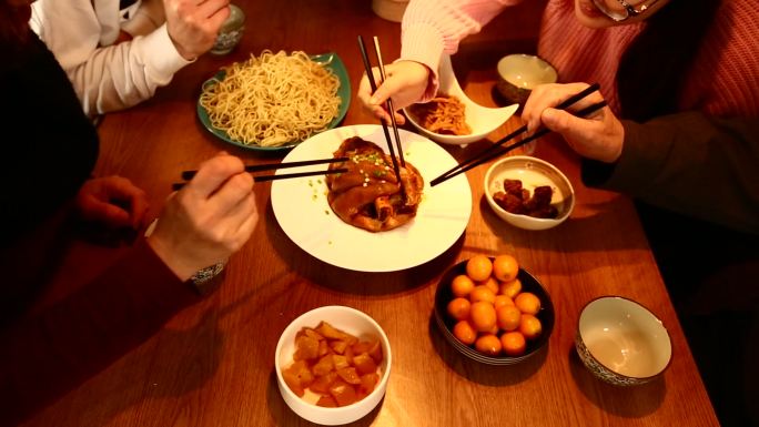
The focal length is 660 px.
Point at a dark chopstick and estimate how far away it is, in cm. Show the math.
Location: (512, 145)
Edge pixels: (429, 185), (605, 101)
Span in the image = √((605 − 429)² + (185 − 101)²) = 195 px
True span ≈ 23.0 cm
Distance = focal length × true span ÷ span in the image = 660 × 23.0 ÷ 195 = 77.8 cm
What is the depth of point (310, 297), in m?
0.72
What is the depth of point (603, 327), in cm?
71.0
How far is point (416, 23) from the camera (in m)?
0.91
